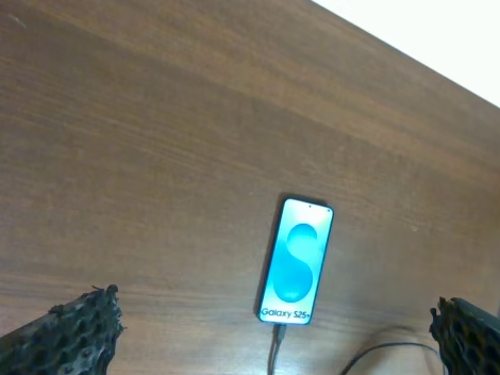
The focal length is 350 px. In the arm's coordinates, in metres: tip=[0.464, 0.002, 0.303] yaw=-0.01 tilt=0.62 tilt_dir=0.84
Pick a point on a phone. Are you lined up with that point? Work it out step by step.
Phone: at (305, 223)
Going straight down, the gripper lands at: (161, 220)
Gap right in the picture: about 0.175 m
Gap up in the picture: about -0.008 m
Picture right, in the arm's axes = (cos(yaw), sin(yaw)) = (cos(-0.01), sin(-0.01)) = (1.000, -0.010)
Picture up, in the arm's axes = (-sin(yaw), cos(yaw)) = (0.010, 1.000)
Move = gap right * picture right + gap up * picture up = 0.175 * (1.000, -0.010) + (-0.008) * (0.010, 1.000) = (0.175, -0.010) m
Goal = tip + move = (0.464, 0.002) + (0.175, -0.010) = (0.639, -0.008) m
Length of the move = sqrt(0.175^2 + (-0.010)^2) = 0.175 m
Lined up (within 0.02 m)? 0.175 >= 0.02, so no
